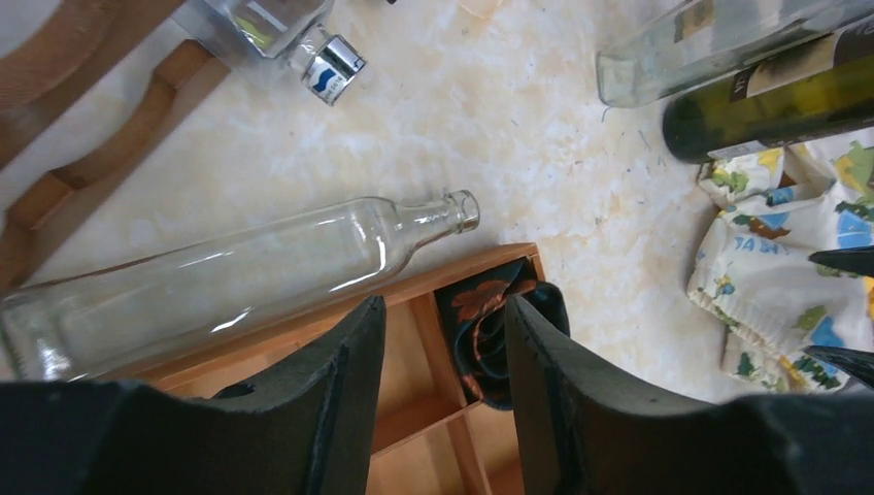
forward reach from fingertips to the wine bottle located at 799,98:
22.6 cm
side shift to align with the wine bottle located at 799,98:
right: 27.3 cm
